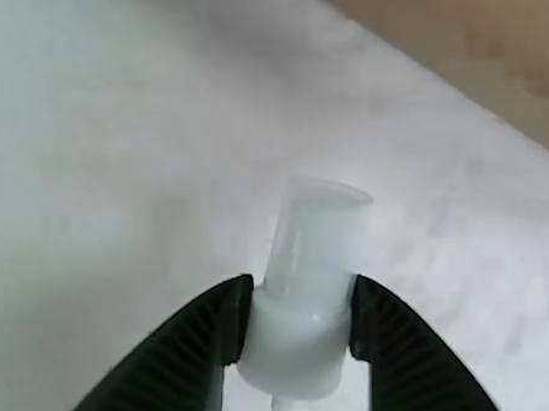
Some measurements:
distance from camera to the spot at pixel x=463, y=55 - 0.16m.
the brown cardboard box at x=491, y=27 range from camera - 0.17m.
measured distance the spot at pixel x=97, y=97 to the brown cardboard box at x=491, y=27 - 0.12m.
the spot at pixel x=105, y=369 distance to camera - 0.18m.
spatial distance the spot at pixel x=26, y=203 to the spot at pixel x=441, y=21 - 0.14m.
